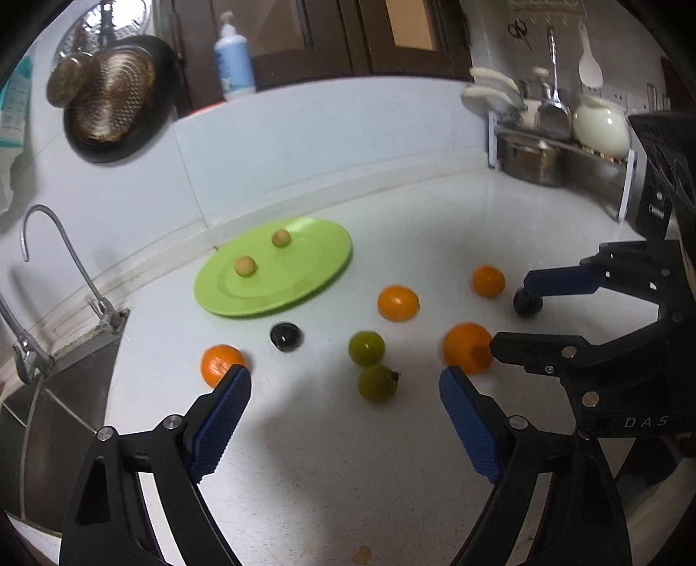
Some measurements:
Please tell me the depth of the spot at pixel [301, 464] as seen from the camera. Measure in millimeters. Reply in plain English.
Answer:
Along the camera's viewing axis, the spot at pixel [301, 464] is 152 millimeters out.
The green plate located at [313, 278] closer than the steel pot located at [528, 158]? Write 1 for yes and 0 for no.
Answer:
1
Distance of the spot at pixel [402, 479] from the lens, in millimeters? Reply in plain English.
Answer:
The spot at pixel [402, 479] has a depth from the camera of 135 millimeters.
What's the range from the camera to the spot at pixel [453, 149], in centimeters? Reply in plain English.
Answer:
The camera is separated from the spot at pixel [453, 149] by 55.0 centimeters.
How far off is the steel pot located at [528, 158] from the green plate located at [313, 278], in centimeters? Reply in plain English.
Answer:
Measured point to point, the green plate located at [313, 278] and the steel pot located at [528, 158] are 58.4 centimeters apart.
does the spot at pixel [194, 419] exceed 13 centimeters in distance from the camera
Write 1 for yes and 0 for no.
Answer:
0
